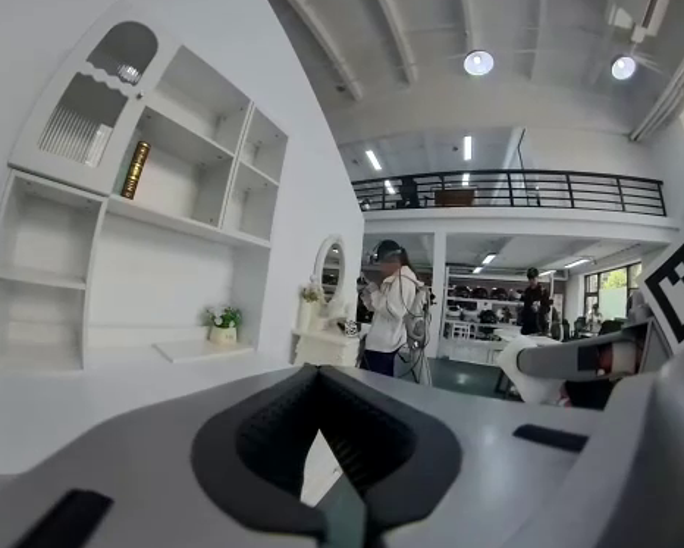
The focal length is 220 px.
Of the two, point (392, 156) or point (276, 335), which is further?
point (392, 156)

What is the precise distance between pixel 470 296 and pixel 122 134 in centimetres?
469.1

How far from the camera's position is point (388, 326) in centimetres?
159.1

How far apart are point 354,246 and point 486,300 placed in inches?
112.22

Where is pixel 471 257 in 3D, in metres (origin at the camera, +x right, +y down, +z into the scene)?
(2.924, -0.333, 4.718)

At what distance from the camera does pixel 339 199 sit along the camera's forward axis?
214.0 cm

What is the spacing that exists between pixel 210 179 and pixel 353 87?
494.5cm

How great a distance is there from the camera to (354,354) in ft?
5.13

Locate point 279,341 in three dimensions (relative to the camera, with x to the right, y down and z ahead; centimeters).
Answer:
(-42.1, 47.1, 146.4)

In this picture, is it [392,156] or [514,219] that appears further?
[392,156]

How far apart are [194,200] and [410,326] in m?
1.57

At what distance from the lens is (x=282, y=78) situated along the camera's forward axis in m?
1.20

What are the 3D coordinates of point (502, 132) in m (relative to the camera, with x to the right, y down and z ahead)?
(3.631, -2.998, 3.882)

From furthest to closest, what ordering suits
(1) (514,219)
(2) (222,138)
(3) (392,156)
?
(3) (392,156) → (1) (514,219) → (2) (222,138)

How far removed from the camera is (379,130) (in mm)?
4325

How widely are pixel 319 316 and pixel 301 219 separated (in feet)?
2.56

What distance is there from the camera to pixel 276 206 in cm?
100.5

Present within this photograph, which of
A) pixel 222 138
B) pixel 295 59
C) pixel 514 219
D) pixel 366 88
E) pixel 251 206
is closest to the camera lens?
pixel 222 138

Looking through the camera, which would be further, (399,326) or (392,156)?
(392,156)

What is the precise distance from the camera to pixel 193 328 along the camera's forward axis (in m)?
0.86

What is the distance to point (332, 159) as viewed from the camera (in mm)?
1950

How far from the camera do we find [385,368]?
5.220 ft

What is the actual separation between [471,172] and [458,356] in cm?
350.7
